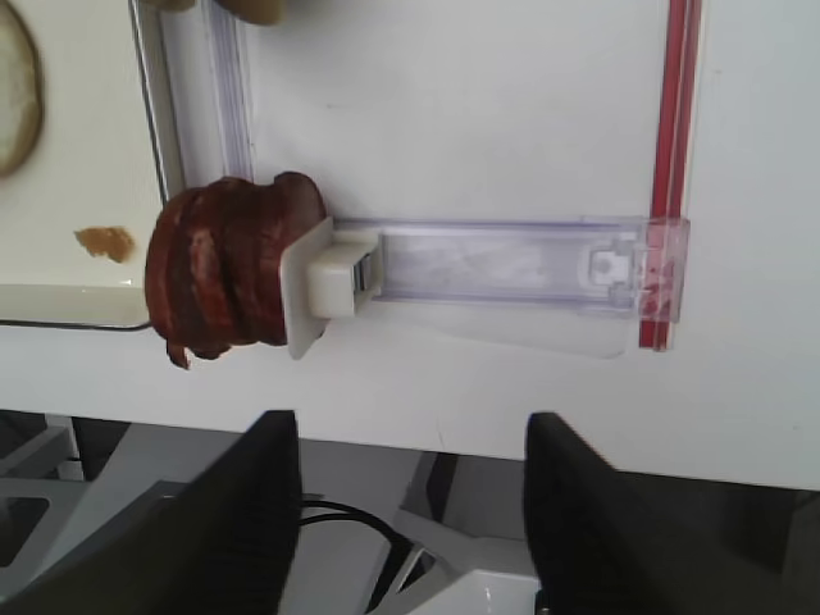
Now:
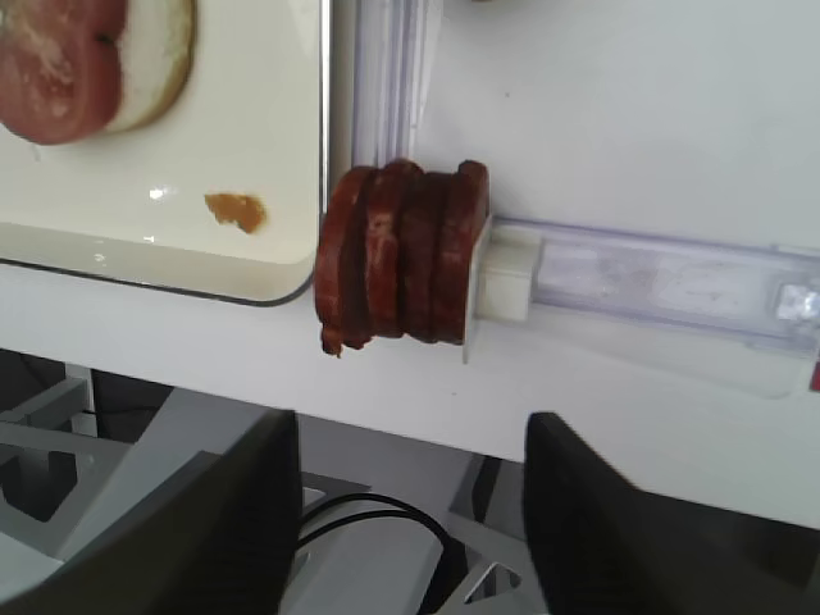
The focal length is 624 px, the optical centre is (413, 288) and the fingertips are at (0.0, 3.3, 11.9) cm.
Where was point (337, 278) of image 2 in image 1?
[166, 295]
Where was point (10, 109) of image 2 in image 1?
out of view
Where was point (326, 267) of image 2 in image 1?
[154, 285]
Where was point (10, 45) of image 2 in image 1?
out of view
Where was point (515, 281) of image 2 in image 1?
[336, 278]
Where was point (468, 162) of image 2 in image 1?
[286, 173]
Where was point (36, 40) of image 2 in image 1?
out of view
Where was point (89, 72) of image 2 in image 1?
out of view
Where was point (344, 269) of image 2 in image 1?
[174, 286]
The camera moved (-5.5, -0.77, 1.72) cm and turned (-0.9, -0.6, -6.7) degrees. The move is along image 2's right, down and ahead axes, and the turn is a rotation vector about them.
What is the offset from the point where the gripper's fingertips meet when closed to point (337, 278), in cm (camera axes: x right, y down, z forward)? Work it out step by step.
Match in image 1: (166, 295)
Lens distortion: small
With the camera's turn undone = (166, 295) rotated by (0.9, 0.6, 6.7) degrees = (175, 257)
Parallax in x = 175 - 337 = -162 px
Pixels from centre = 175 - 413 = -238 px
Depth = (focal length * move right - pixels from centre * move ahead) / parallax = (624 * (-5.5) - (-238) * 1.72) / (-162) = (-3432 - (-409.36)) / (-162) = -3022.64 / (-162) = 18.7 cm
Right of the camera = (x - centre x) * depth / focal length = (337 - 413) * 18.7 / 624 = -2.3 cm
Down from the camera = (y - centre y) * depth / focal length = (278 - 288) * 18.7 / 624 = -0.3 cm
From the fingertips = (right, down, depth) - fingertips = (-2.3, -0.3, 18.7) - (0.0, 3.3, 11.9) = (-2.3, -3.6, 6.8) cm
Between the fingers? no
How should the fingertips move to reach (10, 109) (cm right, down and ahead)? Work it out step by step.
Match in image 1: out of view, so can't triangulate
Depth: about 24.5 cm
Right of the camera: about -15.6 cm
Down from the camera: about -6.9 cm
From the fingertips = (right, down, depth) - fingertips = (-15.6, -6.9, 24.5) - (0.0, 3.3, 11.9) = (-15.6, -10.2, 12.6) cm
Between the fingers? no
